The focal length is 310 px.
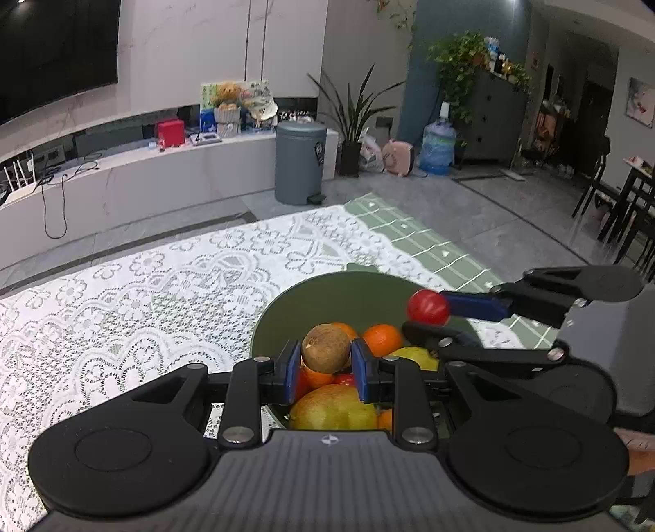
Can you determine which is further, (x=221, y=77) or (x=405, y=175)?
(x=405, y=175)

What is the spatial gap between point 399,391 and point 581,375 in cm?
8.2

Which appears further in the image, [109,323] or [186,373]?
[109,323]

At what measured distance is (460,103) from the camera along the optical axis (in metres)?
2.081

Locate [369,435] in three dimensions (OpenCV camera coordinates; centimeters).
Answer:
(0.9, 3.6, 6.1)

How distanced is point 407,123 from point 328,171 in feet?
3.152

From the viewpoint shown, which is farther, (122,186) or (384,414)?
(122,186)

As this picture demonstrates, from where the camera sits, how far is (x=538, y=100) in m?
3.125

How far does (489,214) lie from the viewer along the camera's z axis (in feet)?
5.668

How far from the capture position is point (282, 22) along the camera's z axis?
1282 millimetres

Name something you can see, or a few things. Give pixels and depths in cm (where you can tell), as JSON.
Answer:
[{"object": "floor", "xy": [511, 213], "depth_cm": 183.8}, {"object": "blue-grey wall", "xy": [421, 65], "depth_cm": 189.7}, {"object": "grey pedal bin", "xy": [301, 163], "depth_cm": 138.5}, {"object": "water bottle", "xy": [437, 149]}]

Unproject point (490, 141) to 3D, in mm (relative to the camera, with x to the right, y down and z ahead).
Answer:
(1564, -1281, 2459)

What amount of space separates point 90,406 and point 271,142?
1484 millimetres

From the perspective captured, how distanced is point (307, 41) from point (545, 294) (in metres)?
1.918

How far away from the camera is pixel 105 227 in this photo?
3.849ft

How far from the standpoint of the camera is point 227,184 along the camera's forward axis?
1.460 meters

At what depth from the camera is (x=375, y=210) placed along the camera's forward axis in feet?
1.983

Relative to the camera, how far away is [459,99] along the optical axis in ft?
6.741
